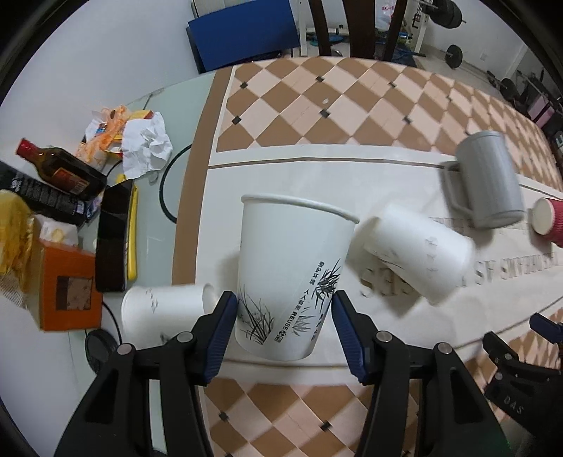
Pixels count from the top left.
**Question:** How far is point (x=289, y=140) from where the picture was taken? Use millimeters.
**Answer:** 244 mm

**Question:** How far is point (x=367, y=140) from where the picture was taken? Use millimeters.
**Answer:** 232 mm

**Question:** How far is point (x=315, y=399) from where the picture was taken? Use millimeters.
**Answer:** 180 mm

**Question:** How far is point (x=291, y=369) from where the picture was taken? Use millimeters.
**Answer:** 191 mm

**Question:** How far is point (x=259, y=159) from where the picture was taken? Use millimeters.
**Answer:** 243 mm

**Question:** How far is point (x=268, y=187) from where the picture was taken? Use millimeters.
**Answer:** 234 mm

